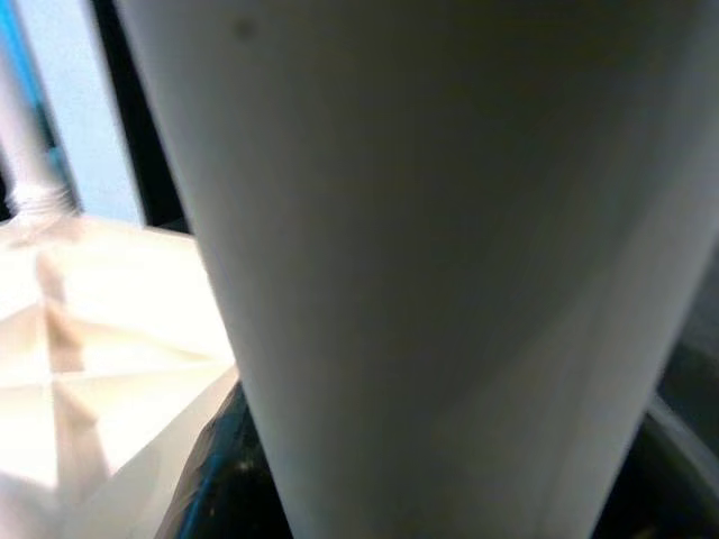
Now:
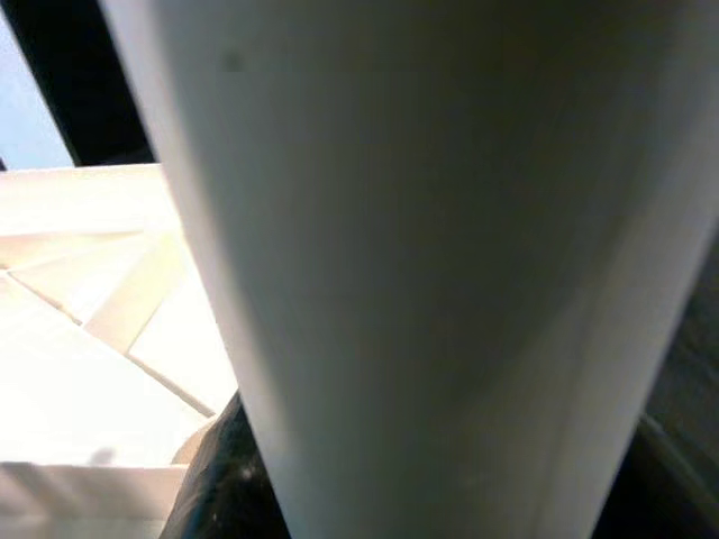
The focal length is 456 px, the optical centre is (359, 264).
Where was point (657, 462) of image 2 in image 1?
on the gripper
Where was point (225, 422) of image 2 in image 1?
on the gripper
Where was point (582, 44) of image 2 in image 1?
on the gripper
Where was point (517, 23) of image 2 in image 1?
on the gripper
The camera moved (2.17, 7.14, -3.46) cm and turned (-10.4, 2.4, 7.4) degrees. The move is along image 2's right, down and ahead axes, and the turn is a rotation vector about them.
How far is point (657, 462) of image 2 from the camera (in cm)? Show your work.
Match in image 1: it moves with the camera, so can't triangulate
Depth by eye ≈ 6.2 cm
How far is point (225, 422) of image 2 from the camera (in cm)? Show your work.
Match in image 1: it moves with the camera, so can't triangulate
Depth by eye ≈ 6.8 cm
